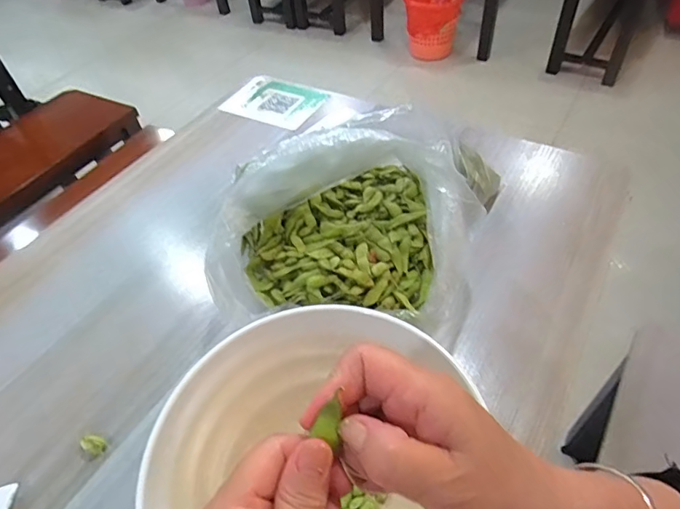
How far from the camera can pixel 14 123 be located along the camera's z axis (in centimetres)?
164.6

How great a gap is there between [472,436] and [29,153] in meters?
1.609

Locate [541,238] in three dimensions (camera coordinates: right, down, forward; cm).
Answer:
(21.7, -1.7, 50.0)

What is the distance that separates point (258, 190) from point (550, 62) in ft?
6.853

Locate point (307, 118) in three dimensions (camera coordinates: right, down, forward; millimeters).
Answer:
(-48, -202, 688)

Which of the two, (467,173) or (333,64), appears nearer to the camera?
(467,173)

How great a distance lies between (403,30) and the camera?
235.2 cm

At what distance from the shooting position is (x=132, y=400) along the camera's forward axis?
42.7 centimetres

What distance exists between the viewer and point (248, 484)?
18.9 centimetres

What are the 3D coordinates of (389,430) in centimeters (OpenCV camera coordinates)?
(2.1, 7.4, 19.4)

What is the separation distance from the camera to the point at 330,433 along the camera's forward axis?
20.1 cm

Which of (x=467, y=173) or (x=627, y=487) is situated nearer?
(x=627, y=487)

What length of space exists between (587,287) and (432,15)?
201.1 cm

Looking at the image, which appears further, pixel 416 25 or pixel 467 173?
pixel 416 25

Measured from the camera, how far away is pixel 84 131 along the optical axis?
1391 millimetres

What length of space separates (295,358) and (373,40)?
2454mm

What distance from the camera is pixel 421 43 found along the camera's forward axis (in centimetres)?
224.5

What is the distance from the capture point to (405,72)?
223.8 cm

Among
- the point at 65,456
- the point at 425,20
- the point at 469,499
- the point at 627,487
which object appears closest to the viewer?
the point at 469,499

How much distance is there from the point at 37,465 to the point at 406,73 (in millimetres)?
2201

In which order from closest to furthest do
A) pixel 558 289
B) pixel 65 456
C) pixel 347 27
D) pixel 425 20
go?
1. pixel 65 456
2. pixel 558 289
3. pixel 425 20
4. pixel 347 27

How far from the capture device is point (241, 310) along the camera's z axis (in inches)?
17.20

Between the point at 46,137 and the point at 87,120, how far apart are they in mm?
164
